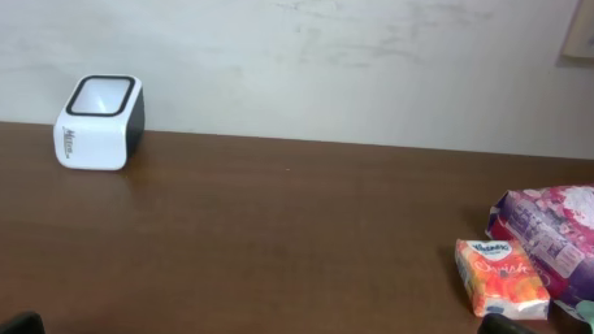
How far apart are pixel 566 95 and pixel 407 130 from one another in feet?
0.685

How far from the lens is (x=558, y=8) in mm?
559

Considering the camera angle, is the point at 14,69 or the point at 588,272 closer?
the point at 588,272

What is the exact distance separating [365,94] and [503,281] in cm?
33.5

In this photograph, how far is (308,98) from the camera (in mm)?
612

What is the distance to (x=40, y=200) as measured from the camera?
1.442 ft

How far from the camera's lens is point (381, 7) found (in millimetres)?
559

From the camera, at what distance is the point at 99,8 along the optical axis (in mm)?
559

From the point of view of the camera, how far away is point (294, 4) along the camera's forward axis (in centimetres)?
55.8

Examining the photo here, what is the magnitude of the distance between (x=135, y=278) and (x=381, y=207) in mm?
273

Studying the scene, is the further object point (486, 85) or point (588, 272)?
point (486, 85)

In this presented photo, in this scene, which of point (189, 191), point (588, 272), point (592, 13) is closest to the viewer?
point (588, 272)

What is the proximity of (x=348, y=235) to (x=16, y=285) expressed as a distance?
30.4 centimetres

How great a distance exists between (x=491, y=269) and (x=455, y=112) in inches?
12.44

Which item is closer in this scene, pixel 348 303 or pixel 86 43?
pixel 348 303

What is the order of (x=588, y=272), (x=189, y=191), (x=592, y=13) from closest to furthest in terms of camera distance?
(x=588, y=272), (x=189, y=191), (x=592, y=13)

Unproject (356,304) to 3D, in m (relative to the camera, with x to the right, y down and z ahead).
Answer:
(0.048, 0.111, 0.343)

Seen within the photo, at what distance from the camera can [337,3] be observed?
55.7 cm

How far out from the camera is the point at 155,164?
53.5cm

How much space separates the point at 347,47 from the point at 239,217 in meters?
0.285

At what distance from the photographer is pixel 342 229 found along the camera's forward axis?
1.434 ft

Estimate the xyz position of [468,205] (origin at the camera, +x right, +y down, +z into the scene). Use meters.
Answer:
(0.193, 0.045, 0.498)

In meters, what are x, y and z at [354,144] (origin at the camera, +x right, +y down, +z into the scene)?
(0.082, -0.032, 0.635)
